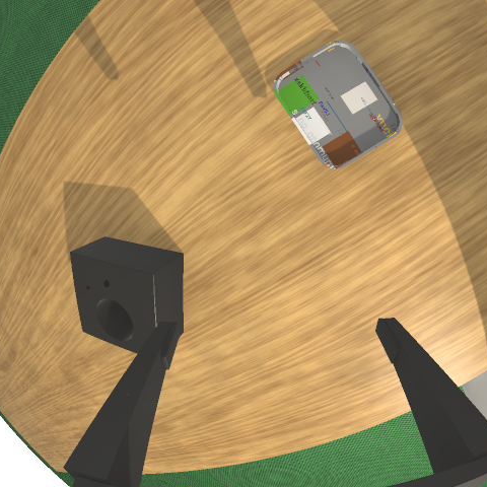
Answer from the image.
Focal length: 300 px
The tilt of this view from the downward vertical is 23°.
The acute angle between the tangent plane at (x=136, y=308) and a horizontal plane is 0°.
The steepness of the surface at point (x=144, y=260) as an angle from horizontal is 90°.
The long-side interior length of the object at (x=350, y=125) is 7.7 cm.
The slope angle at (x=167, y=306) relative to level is 90°.
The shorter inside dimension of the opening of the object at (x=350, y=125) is 6.4 cm.
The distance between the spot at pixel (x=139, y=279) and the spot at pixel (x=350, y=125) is 19.3 cm.
